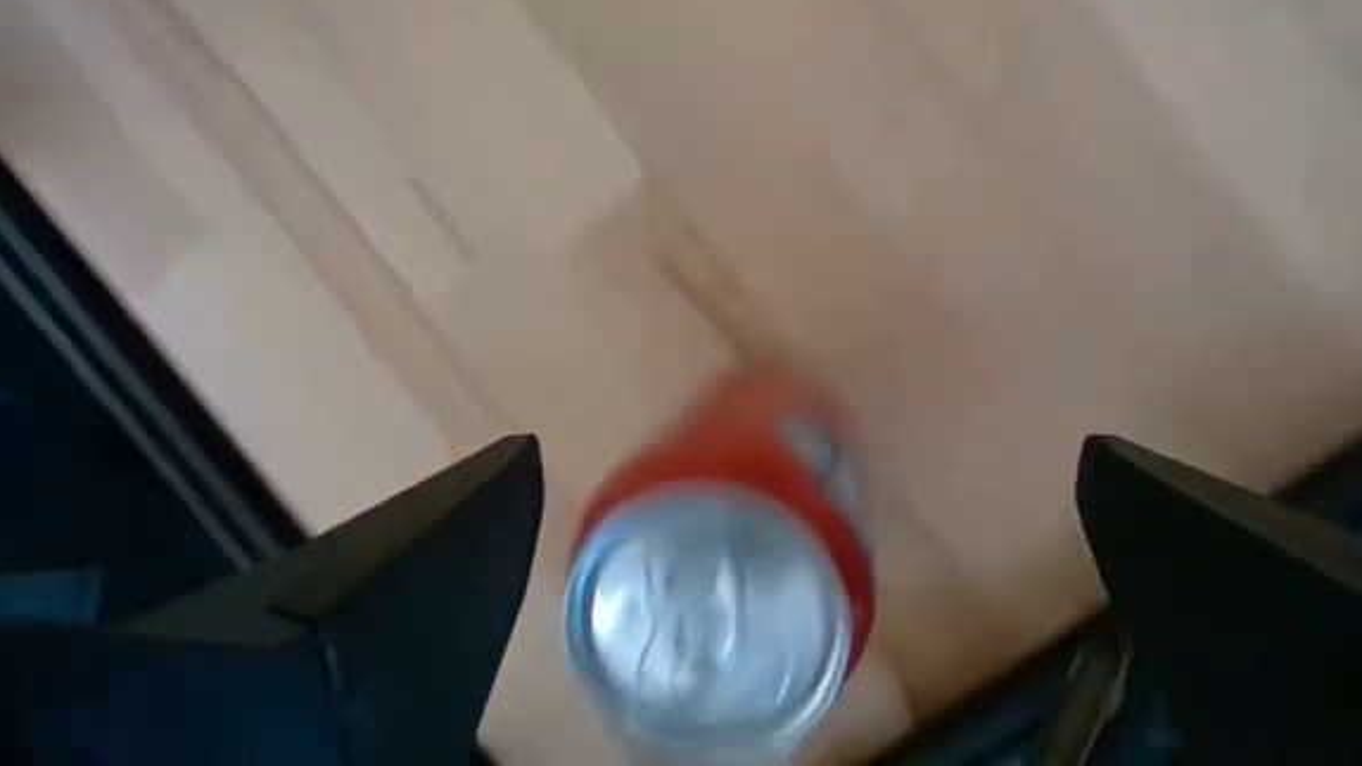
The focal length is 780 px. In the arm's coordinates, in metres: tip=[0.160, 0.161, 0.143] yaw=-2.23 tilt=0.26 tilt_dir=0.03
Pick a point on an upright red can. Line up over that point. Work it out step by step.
Upright red can: at (724, 577)
Going straight down, the gripper lands at: (863, 320)
Offset right in the picture ≈ -0.021 m
Offset up in the picture ≈ -0.033 m
Picture right, in the arm's axes = (cos(yaw), sin(yaw)) = (cos(-2.23), sin(-2.23)) = (-0.612, -0.790)
Picture up, in the arm's axes = (-sin(yaw), cos(yaw)) = (0.790, -0.612)
Move = offset right × picture right + offset up × picture up = -0.021 × (-0.612, -0.790) + (-0.033) × (0.790, -0.612) = (-0.013, 0.037) m
Target = tip + move = (0.160, 0.161) + (-0.013, 0.037) = (0.147, 0.198) m
Length of the move = √((-0.013)² + 0.037²) = 0.039 m
Lined up before the move (within 0.02 m)? 0.039 ≥ 0.02, so no
